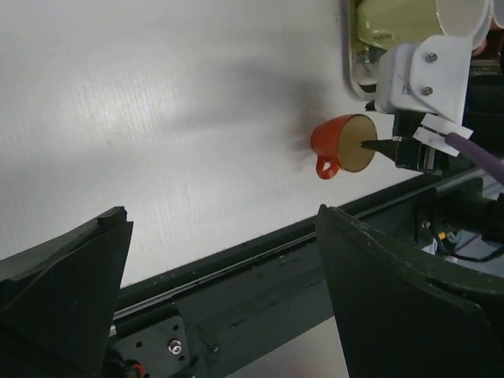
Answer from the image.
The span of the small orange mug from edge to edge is 68 mm.
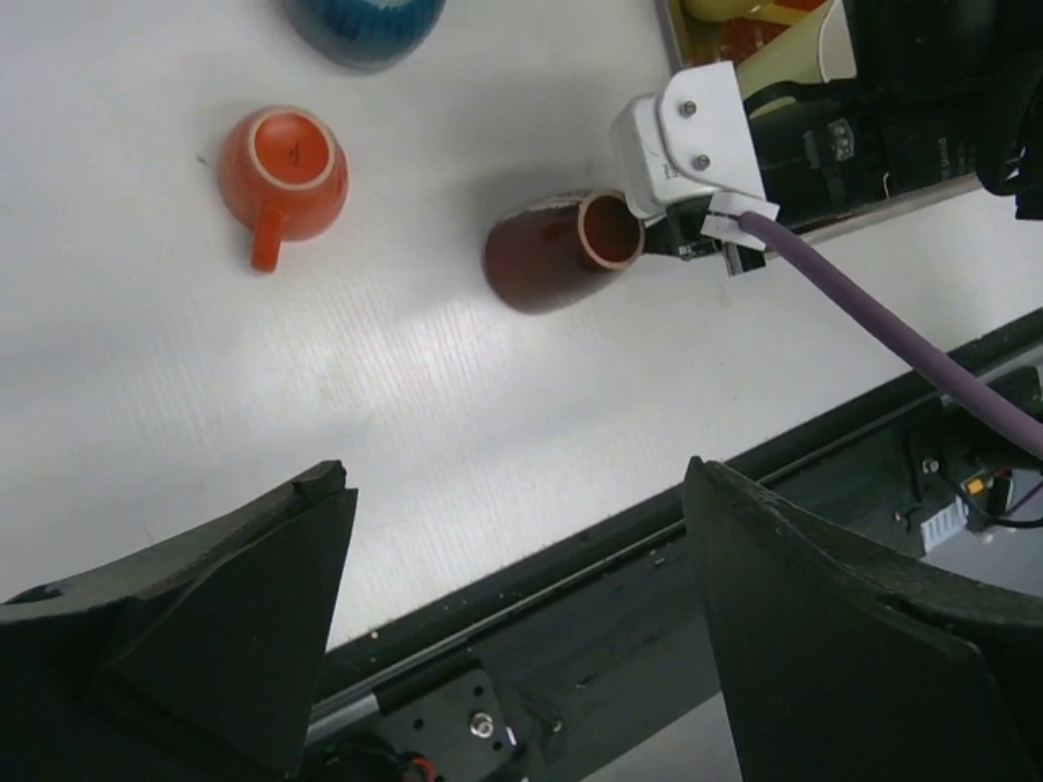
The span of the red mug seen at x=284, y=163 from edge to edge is 65 mm.
